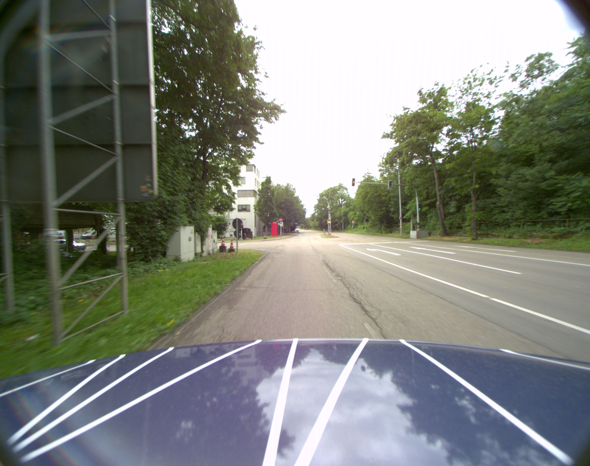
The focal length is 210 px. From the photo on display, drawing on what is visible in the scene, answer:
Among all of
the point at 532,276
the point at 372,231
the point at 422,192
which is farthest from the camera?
the point at 372,231

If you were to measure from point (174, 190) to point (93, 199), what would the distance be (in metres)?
6.28

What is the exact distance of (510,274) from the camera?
22.2 feet

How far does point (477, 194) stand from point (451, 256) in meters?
14.9

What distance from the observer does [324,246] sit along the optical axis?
1995 cm

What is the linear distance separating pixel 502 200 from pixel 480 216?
6.16ft

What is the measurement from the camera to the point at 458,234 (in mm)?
20160

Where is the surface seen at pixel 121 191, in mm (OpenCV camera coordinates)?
(-2942, -736, 3486)

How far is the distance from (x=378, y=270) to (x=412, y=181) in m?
25.3

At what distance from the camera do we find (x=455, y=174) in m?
20.5

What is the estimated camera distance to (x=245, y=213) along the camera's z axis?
55.5m

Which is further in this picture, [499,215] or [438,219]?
[438,219]

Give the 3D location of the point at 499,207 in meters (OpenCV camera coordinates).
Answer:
(16.23, -2.23, 16.51)

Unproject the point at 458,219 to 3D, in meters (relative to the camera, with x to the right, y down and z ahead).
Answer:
(16.36, -1.65, 20.90)

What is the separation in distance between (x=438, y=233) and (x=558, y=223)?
10.3m

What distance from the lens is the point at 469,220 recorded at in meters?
17.6

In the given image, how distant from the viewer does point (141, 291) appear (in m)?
5.32

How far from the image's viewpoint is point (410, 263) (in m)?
9.28

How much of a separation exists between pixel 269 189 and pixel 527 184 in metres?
39.1

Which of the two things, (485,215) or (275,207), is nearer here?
(485,215)

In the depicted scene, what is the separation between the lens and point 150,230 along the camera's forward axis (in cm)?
846

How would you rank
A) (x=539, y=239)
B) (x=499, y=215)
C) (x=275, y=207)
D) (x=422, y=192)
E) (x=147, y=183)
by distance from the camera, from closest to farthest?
(x=147, y=183) < (x=539, y=239) < (x=499, y=215) < (x=422, y=192) < (x=275, y=207)

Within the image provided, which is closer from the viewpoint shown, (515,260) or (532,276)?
(532,276)
